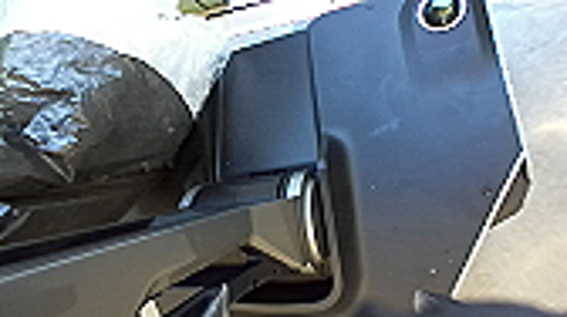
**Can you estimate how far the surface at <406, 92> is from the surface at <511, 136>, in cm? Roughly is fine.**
13 cm

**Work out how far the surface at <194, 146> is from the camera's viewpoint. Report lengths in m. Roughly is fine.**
0.51 m

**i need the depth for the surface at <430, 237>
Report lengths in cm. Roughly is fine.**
36 cm

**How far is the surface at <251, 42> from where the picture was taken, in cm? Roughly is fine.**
57 cm

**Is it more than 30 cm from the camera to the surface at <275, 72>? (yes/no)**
yes

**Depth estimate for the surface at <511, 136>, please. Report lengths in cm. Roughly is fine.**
35 cm

